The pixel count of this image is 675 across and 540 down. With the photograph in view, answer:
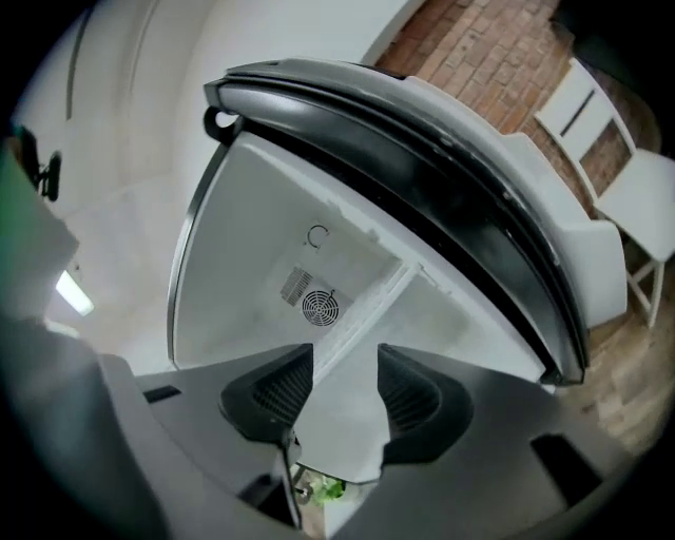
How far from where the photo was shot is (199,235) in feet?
0.45

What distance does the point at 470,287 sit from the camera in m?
0.09

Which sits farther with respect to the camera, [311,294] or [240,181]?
[311,294]

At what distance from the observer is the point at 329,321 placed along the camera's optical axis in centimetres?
32.8

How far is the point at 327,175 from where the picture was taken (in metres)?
0.10

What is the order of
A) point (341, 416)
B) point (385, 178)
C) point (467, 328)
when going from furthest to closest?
point (341, 416), point (467, 328), point (385, 178)

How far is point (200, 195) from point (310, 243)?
214mm

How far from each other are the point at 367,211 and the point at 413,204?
33mm

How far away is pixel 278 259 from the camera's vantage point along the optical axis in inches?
13.02

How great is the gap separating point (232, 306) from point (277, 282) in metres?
0.11

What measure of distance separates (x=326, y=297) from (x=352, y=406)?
29.8 cm

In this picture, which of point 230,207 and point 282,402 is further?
point 230,207

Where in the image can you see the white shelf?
(334, 432)

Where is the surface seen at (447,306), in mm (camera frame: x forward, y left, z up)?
(269, -204, -75)

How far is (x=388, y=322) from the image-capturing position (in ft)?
1.00

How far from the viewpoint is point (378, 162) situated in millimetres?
65

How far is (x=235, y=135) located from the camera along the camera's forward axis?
0.351 feet

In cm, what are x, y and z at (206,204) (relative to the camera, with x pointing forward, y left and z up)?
(12.3, 13.4, 6.3)
